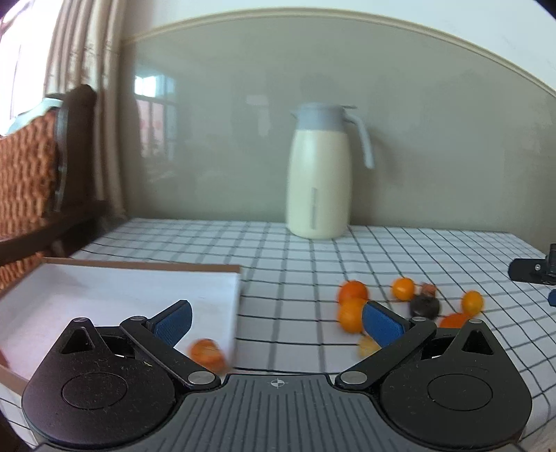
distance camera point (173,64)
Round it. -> Approximately 53cm
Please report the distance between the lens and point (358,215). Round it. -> Approximately 62cm
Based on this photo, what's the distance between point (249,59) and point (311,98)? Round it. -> Approximately 19cm
